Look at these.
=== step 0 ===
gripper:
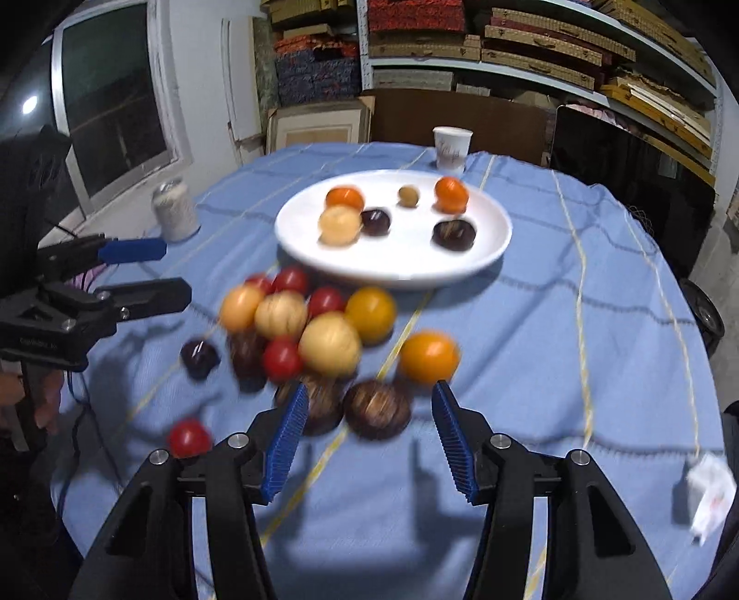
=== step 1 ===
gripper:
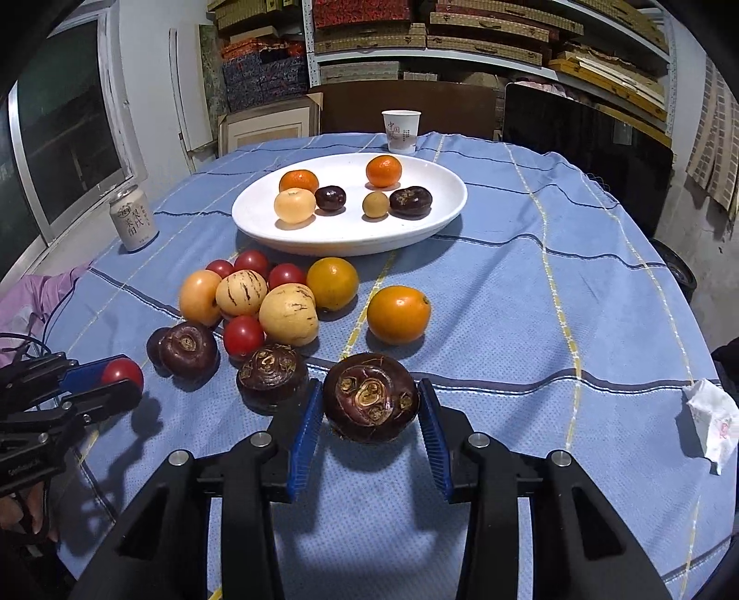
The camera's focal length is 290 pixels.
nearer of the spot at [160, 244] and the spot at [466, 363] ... spot at [466, 363]
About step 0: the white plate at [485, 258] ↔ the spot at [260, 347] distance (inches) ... 7.4
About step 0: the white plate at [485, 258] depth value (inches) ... 8.7
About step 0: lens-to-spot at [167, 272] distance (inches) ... 11.9
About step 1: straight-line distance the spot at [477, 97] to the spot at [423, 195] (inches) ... 45.8
